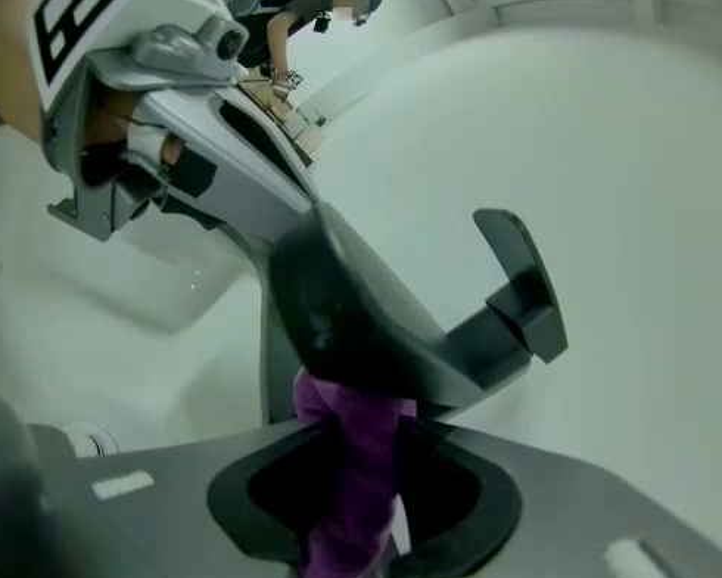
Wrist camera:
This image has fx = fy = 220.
Question: Which of these two is further from the camera: pixel [525, 398], the black faucet near [479, 347]?
Answer: pixel [525, 398]

Question: Check whether the distance from the camera to pixel [245, 407] exceeds 30 cm. Write 1 for yes and 0 for no.
Answer: 0

Question: Would pixel [514, 185] be more than 10 cm from the camera in this shot? Write 1 for yes and 0 for no.
Answer: 1

Question: What's the z-distance of pixel [485, 162] from the camera? (in centimeters)
Answer: 28.0

Question: What is the depth value of pixel [512, 333]? (in centimeters)
Answer: 10.1

Question: Is pixel [355, 182] less than 20 cm away from where the picture was taken? Write 1 for yes and 0 for no.
Answer: 0

Question: i need the depth for pixel [535, 419]
(in centimeters)
Answer: 11.8

